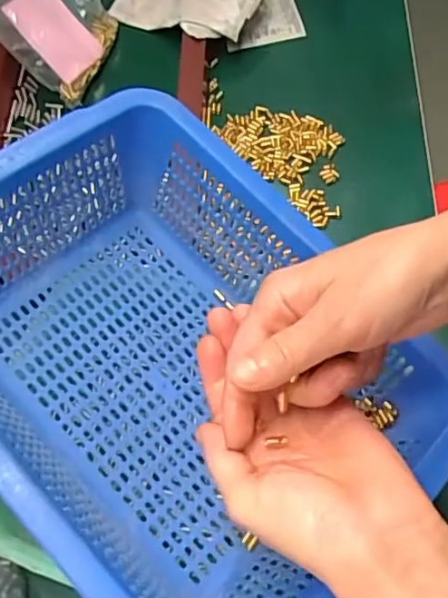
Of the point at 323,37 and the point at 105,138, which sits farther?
the point at 323,37

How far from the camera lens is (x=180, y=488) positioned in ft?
1.269

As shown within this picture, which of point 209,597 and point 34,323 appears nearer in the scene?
point 209,597

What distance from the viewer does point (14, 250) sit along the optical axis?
39.3cm

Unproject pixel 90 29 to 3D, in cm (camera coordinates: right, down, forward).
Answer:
(-14.9, -30.1, 64.6)

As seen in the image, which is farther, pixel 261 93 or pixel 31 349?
pixel 261 93

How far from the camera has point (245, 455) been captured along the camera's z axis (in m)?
0.278

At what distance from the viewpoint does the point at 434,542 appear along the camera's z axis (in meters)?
0.228

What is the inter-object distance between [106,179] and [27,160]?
70mm

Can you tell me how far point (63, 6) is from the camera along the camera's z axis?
2.041ft

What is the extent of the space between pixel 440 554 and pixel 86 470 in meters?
0.228

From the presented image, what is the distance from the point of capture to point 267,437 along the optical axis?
28.1 cm

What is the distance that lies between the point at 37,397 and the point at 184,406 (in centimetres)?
9.9

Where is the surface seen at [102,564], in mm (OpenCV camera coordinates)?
(-56, 122, 273)

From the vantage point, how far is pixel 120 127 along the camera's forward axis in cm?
40.6

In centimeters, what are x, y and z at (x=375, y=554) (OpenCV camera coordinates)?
(5.8, 9.7, 22.5)

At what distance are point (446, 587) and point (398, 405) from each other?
0.167 meters

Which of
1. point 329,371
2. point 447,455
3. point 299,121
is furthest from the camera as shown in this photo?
point 299,121

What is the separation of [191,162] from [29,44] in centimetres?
30.7

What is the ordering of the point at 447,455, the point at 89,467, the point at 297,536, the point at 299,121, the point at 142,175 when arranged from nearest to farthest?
the point at 297,536, the point at 447,455, the point at 89,467, the point at 142,175, the point at 299,121

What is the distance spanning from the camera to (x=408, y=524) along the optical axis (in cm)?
23.0

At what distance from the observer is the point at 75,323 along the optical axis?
42.0cm

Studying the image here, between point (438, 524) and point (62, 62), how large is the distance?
1.875 feet
